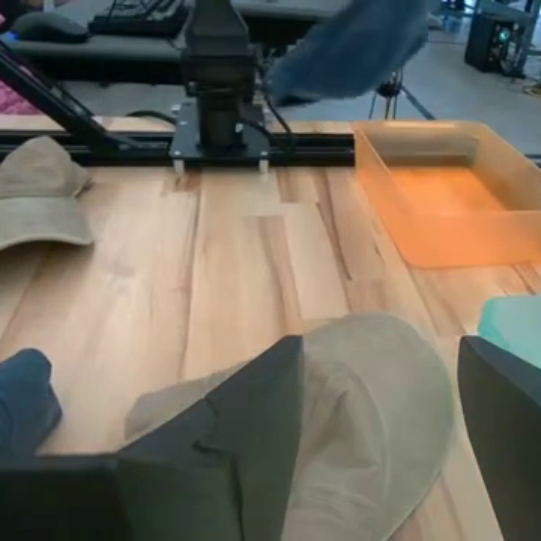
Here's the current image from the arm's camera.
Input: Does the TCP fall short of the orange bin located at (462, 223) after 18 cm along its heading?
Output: yes
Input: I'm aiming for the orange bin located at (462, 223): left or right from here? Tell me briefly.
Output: Right.
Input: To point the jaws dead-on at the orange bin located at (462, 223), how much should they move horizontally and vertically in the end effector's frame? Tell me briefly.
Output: It's 10.1 cm to the right and 6.1 cm down.
